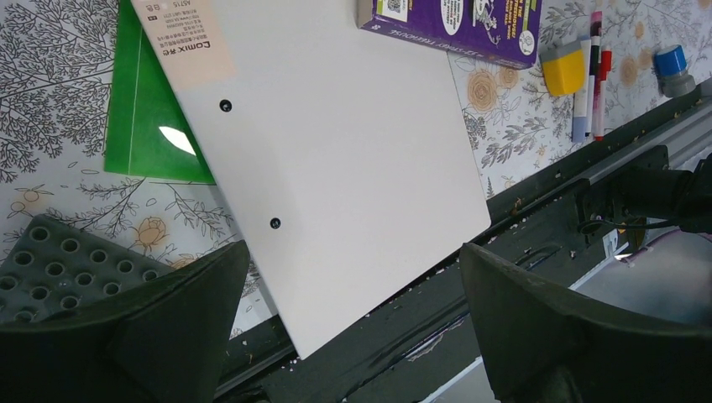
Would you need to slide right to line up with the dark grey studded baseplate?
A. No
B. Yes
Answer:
A.
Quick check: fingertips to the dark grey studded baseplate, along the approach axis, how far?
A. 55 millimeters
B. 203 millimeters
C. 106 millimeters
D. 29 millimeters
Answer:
D.
